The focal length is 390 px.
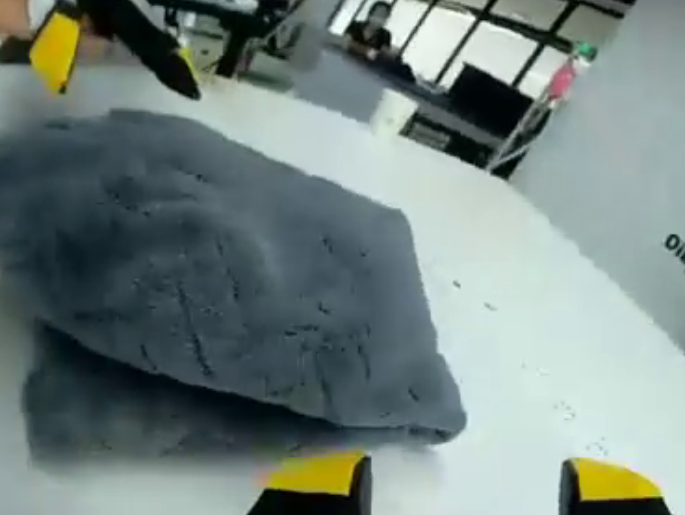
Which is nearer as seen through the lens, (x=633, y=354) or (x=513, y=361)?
(x=513, y=361)

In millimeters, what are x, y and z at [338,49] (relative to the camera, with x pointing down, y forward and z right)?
(-1534, 2649, -115)

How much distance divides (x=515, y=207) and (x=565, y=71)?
6.731 ft

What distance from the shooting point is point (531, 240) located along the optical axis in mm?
626

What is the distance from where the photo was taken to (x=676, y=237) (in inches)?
68.97

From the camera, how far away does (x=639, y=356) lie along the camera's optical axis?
422 millimetres

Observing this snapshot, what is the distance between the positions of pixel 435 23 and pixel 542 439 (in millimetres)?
5289

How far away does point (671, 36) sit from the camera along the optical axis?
1.632 m

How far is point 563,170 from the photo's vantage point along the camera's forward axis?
2317 mm

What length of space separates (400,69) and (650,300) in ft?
7.599

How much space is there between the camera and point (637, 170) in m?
1.936

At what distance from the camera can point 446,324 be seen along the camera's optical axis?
0.286m

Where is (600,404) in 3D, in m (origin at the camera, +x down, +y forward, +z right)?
(0.134, 0.279, 0.225)

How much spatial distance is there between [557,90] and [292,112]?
2.318m

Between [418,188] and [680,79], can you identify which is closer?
[418,188]

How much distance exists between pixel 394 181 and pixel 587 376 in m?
0.348

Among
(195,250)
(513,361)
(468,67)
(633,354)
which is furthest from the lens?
(468,67)

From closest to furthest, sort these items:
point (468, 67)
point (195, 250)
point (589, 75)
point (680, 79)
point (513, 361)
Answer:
point (195, 250) → point (513, 361) → point (680, 79) → point (589, 75) → point (468, 67)

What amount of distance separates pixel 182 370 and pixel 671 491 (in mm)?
369

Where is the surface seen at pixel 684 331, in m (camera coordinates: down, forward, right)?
(0.436, 1.654, 1.998)

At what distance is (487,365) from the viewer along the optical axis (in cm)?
26.2

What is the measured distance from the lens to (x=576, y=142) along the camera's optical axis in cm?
223.8

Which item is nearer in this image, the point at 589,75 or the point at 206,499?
the point at 206,499
